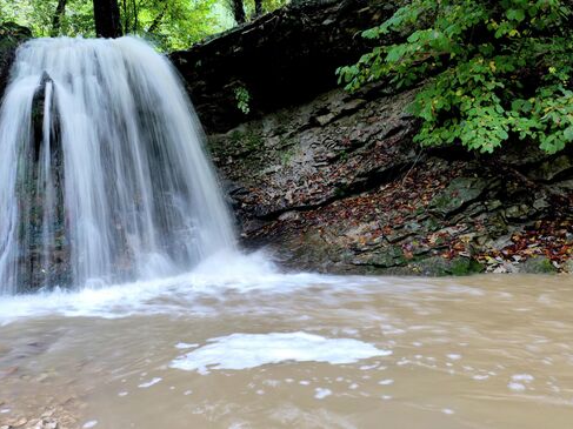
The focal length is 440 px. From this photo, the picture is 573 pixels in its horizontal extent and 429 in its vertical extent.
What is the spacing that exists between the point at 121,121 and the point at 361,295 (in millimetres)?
4978

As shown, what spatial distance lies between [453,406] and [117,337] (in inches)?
95.9

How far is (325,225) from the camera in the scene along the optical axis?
6.78m

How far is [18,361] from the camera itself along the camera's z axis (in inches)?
111

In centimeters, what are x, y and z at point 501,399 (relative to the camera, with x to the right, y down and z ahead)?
(93, 80, 196)

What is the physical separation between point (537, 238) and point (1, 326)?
595 cm

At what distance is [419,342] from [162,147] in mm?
6003

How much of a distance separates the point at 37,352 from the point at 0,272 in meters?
2.97

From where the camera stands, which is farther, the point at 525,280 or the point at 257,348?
the point at 525,280

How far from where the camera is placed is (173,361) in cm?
264

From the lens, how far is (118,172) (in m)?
6.81

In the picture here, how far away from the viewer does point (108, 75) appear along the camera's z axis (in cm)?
743

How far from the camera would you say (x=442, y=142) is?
22.9ft

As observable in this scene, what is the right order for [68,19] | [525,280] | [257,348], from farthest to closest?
[68,19], [525,280], [257,348]

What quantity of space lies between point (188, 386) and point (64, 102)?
19.0 ft

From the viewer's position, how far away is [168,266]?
639 cm

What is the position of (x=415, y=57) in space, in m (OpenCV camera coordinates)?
(1.79, -2.19, 6.23)

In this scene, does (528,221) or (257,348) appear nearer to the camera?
(257,348)

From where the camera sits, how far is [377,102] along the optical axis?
8202mm

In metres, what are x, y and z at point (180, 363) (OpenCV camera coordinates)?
(-0.63, 0.88, 2.59)

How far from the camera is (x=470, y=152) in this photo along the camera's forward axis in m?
6.75

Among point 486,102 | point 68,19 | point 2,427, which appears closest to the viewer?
point 2,427

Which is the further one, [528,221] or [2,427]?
[528,221]
